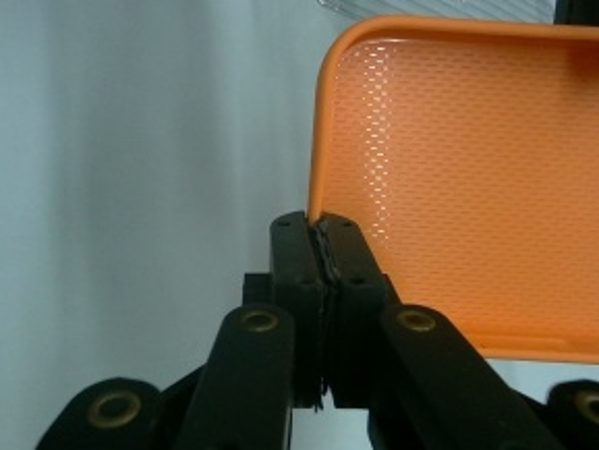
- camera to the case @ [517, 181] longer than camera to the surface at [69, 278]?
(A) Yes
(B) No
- B
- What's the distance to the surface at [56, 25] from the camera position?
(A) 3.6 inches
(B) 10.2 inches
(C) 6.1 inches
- C
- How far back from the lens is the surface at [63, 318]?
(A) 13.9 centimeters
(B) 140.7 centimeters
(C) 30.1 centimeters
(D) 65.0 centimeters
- A
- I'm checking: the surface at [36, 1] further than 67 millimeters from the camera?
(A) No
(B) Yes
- B
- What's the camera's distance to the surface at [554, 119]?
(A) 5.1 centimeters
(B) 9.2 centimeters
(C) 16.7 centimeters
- B
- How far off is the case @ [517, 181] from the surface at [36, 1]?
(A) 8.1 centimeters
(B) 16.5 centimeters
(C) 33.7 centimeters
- B
